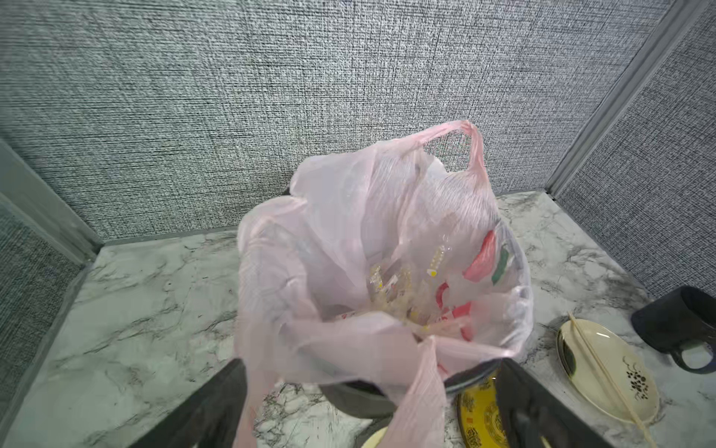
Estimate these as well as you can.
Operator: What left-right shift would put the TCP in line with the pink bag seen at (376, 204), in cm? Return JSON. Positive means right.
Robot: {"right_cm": 1.3}
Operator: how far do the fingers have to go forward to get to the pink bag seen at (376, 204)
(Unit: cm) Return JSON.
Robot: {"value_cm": 22.6}
